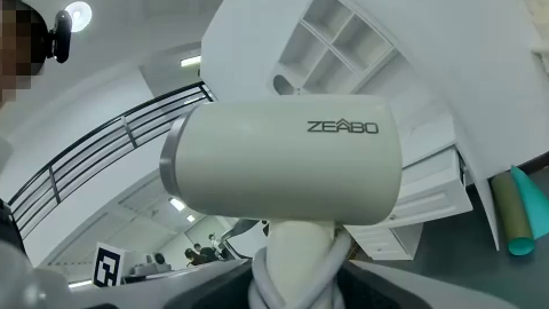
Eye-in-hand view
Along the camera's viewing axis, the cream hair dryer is 8.0cm out.
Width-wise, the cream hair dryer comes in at 6.9cm.
